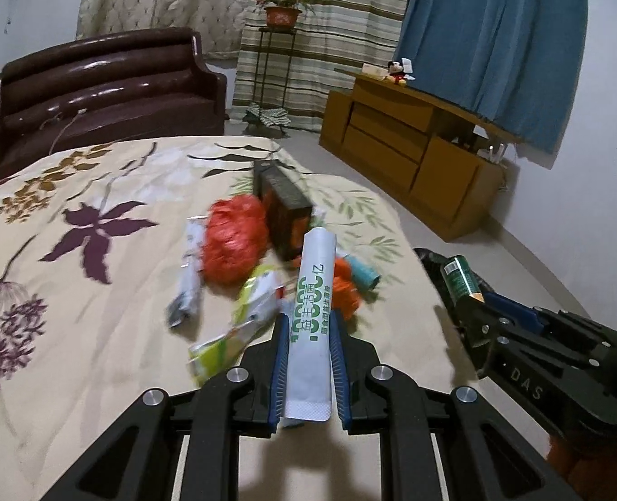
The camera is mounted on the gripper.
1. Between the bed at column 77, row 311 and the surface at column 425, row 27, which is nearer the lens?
I'd say the bed at column 77, row 311.
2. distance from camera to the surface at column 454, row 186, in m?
Somewhere near 1.258m.
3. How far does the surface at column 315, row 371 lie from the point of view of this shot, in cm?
It's roughly 10.1cm from the lens.
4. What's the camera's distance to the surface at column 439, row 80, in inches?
60.8in.
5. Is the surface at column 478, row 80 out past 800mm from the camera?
Yes.
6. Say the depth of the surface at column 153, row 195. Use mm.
269mm from the camera.
